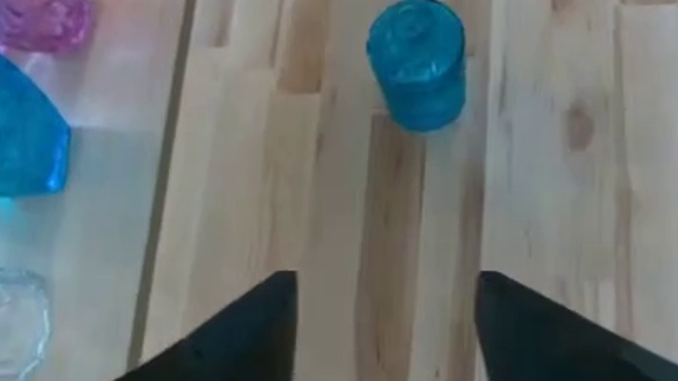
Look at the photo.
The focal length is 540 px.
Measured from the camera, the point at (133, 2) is 13 inches away.
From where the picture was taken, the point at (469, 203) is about 16 inches away.
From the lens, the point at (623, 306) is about 14 inches away.
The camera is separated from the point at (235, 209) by 17 inches.
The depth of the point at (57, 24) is 12 inches.
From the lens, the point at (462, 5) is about 17 inches away.
